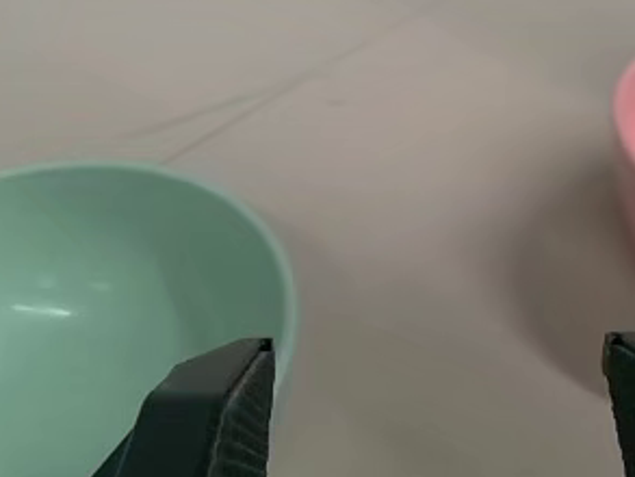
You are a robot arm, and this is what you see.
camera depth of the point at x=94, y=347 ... 9.6 in.
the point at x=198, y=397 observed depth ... 3.0 in.
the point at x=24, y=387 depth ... 9.4 in.
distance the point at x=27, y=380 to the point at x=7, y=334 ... 0.7 in.
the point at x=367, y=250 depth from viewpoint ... 11.1 in.
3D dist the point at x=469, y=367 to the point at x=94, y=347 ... 4.2 in.
